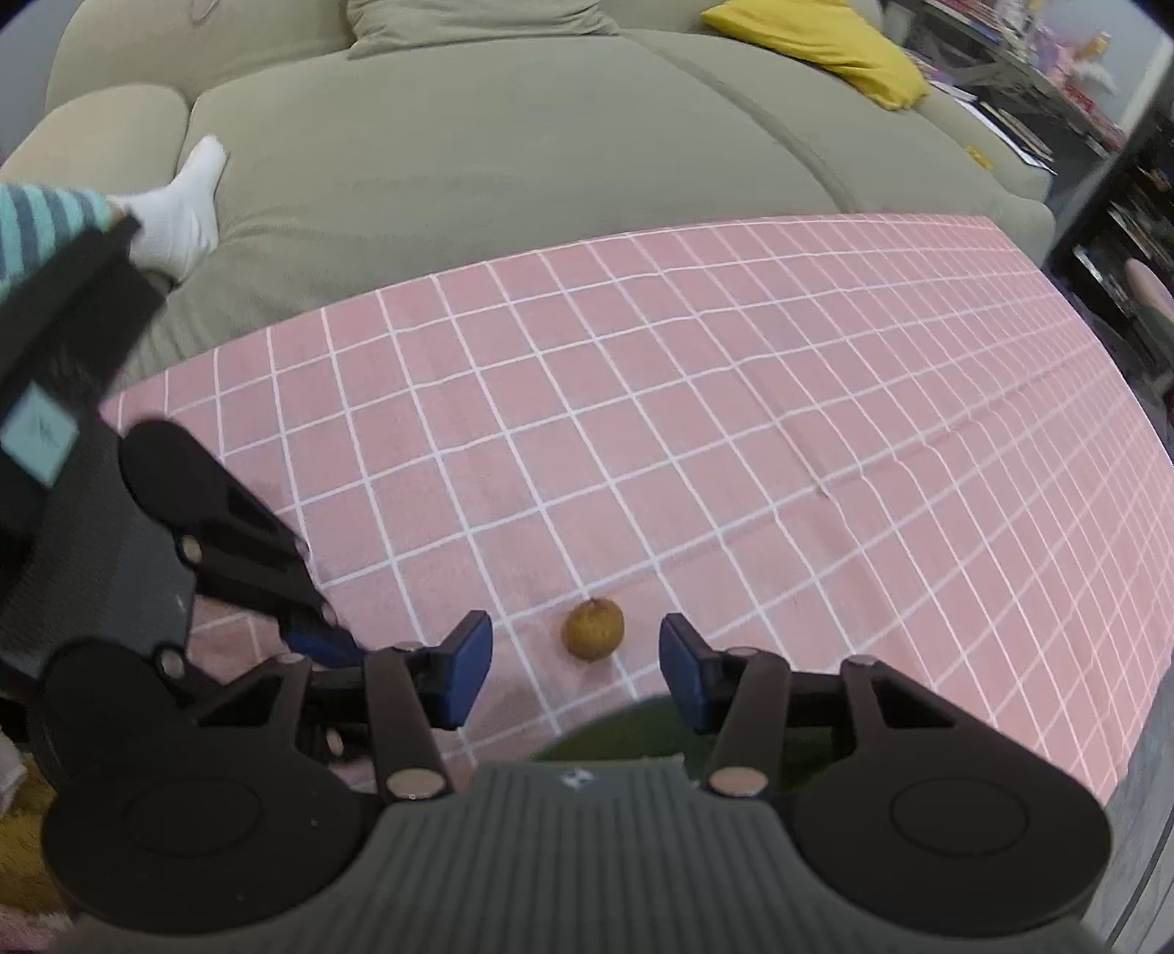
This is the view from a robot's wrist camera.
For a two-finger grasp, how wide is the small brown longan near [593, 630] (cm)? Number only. 2.6
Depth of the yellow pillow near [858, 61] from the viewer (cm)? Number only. 70.9
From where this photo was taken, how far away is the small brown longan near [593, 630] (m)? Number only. 0.224
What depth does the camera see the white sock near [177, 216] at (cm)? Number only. 33.8
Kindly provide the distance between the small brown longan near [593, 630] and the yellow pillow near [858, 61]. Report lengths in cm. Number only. 115.0
